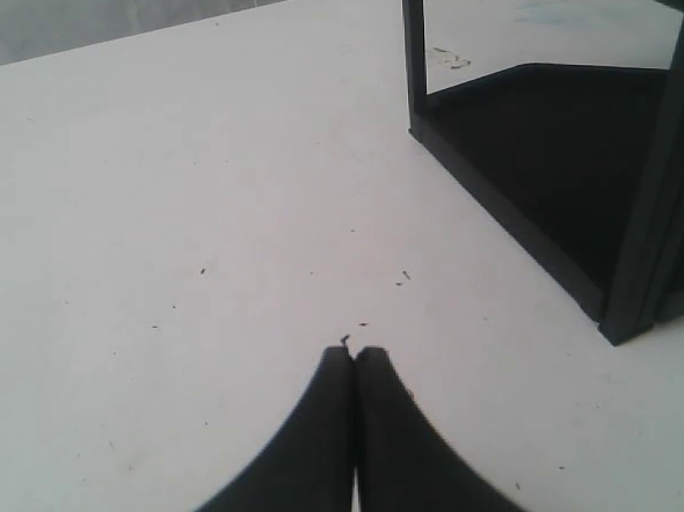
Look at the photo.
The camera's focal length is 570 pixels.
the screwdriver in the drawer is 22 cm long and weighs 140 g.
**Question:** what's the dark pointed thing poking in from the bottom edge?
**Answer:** it's the robot's gripper.

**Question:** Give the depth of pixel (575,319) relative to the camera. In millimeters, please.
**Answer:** Pixel (575,319) lies at roughly 311 millimetres from the camera.

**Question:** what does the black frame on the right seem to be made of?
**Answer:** it looks like painted metal or hard plastic.

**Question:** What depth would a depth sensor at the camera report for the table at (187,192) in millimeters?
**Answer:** From where the picture was taken, the table at (187,192) is about 459 millimetres away.

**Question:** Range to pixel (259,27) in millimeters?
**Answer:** Along the camera's viewing axis, pixel (259,27) is 723 millimetres out.

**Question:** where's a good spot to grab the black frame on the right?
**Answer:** by one of its upright posts

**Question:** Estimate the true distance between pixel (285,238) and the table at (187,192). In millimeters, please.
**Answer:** Measured in 3D, the distance from pixel (285,238) to the table at (187,192) is 111 millimetres.

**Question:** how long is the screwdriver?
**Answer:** 22 cm

